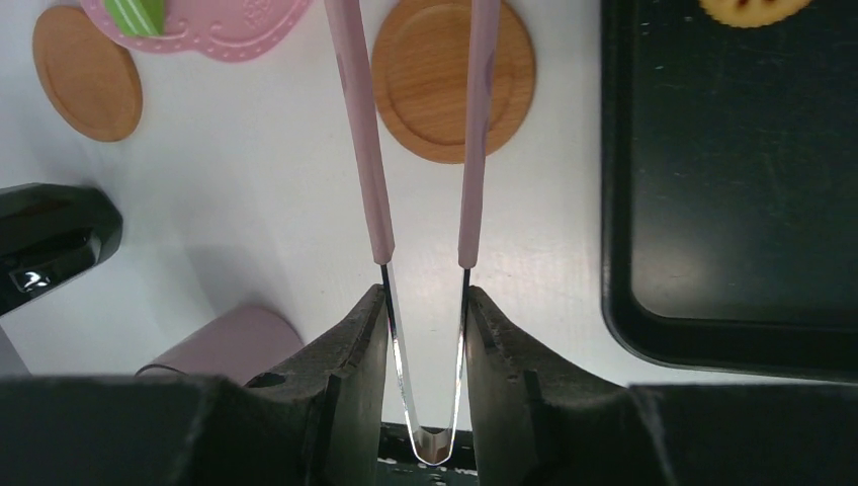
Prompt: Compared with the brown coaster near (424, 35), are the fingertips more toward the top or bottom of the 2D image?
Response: Bottom

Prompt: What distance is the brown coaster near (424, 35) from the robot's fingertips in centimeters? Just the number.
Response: 14.3

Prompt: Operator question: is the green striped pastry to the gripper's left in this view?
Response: Yes

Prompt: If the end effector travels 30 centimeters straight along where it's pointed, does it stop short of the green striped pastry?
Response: No

